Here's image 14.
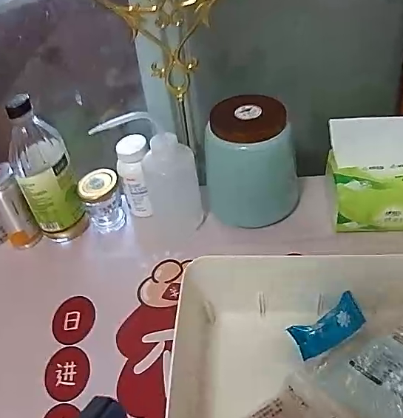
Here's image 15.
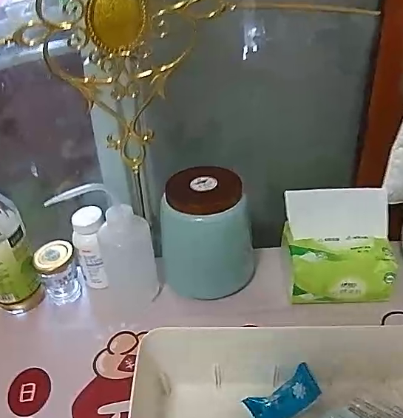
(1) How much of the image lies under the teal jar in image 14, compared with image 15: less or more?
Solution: More.
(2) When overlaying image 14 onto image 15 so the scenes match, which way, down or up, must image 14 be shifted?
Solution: Down.
